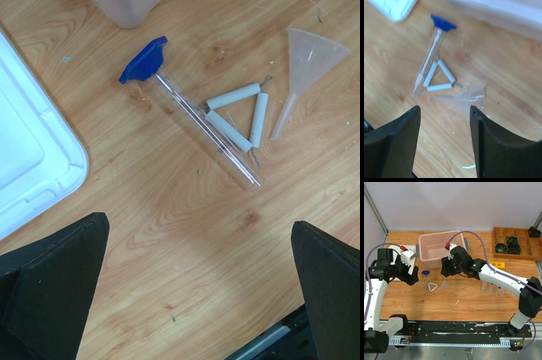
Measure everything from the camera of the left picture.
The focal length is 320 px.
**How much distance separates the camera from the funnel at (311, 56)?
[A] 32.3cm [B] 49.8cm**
A

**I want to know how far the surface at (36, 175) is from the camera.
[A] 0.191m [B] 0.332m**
B

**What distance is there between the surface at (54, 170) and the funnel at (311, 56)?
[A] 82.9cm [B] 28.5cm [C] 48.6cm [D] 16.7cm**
B

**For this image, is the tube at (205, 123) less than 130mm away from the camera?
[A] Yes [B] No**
B

